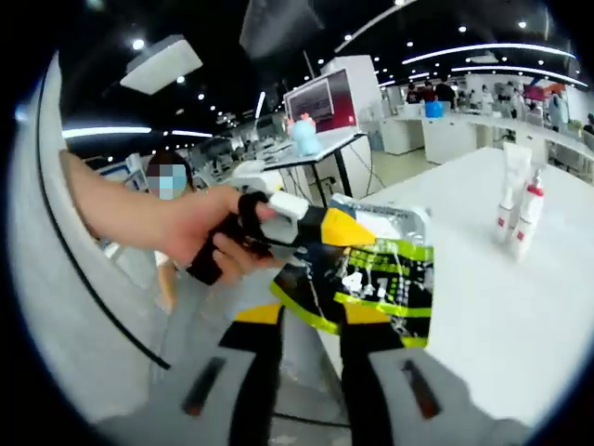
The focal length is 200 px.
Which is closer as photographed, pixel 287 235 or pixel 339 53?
pixel 287 235

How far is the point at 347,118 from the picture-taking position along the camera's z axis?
23.31 inches

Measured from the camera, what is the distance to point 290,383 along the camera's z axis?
7.01 inches

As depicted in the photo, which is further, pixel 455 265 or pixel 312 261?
pixel 455 265

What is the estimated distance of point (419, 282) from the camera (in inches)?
5.02

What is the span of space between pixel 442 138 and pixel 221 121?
5.215 meters

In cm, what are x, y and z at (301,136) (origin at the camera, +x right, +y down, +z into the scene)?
(-2.4, -21.4, 48.0)

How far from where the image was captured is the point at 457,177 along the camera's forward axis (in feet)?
1.658

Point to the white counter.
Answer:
(483,308)

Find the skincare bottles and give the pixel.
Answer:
(516, 203)

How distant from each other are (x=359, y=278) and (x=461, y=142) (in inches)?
114.40

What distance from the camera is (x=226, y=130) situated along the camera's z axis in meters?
4.673

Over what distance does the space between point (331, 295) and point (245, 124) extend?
5.572 metres

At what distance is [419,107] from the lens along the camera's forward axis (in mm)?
2528

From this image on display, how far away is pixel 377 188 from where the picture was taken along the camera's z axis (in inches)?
93.41

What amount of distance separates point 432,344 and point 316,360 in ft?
0.497

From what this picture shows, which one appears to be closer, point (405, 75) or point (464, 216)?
point (464, 216)

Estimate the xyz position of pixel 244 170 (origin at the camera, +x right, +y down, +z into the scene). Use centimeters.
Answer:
(-8.2, -5.9, 22.7)

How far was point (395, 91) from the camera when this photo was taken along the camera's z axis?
13.419 ft
